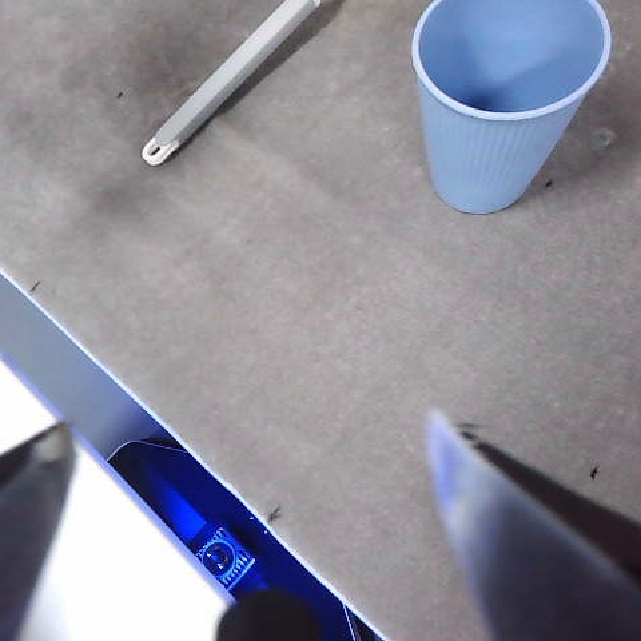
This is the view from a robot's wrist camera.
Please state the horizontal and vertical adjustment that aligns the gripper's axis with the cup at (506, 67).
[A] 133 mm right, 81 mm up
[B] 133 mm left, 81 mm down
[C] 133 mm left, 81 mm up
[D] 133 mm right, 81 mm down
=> A
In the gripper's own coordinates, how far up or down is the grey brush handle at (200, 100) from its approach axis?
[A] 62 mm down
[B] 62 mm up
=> B
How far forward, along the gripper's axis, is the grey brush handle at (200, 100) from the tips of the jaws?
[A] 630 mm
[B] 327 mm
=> B
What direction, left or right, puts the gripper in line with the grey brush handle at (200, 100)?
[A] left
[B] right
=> A
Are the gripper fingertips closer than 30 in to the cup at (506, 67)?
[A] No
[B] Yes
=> B
